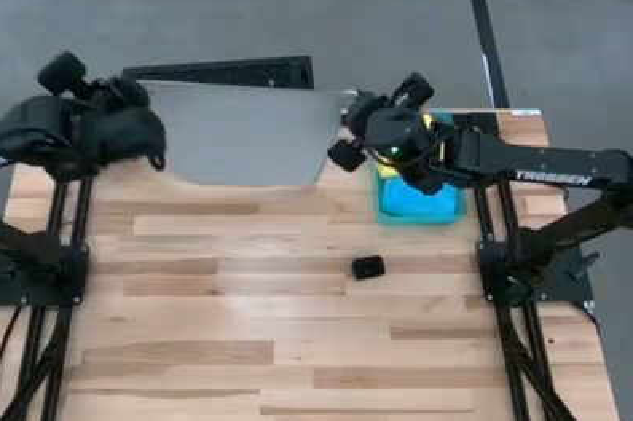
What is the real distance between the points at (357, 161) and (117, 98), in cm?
37.9
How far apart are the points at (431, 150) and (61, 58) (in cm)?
50.3
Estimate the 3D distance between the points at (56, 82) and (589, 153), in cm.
70.5
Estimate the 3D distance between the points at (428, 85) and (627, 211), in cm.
31.1
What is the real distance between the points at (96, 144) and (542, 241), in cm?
72.4
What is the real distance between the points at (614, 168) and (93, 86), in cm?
70.1
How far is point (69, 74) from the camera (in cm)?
67.3
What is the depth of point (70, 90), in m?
0.695
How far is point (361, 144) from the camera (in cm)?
80.6
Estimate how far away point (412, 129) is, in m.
0.646
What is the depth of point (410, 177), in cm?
71.5
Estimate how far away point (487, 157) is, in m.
0.667
